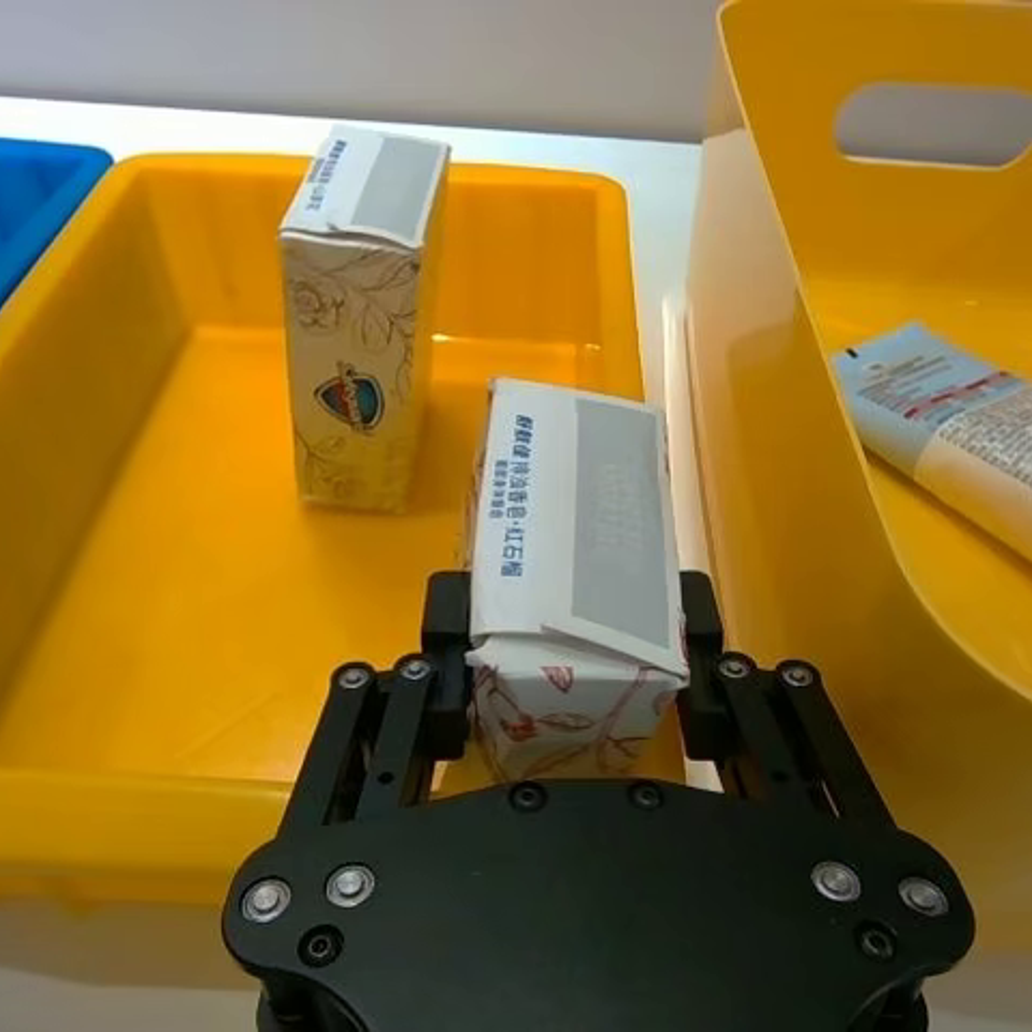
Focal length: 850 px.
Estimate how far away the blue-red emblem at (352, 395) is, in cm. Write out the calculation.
True span ≈ 1.7 cm
Endpoints: (329, 381), (382, 414)
Span in the image = sqrt((382 - 329)^2 + (414 - 381)^2) = 62 px
Distance from the camera = focal length * true span / span in the image = 850 * 1.7 / 62 = 23.3 cm
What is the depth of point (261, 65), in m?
0.44
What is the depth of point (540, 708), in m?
0.15
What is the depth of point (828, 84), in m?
0.29
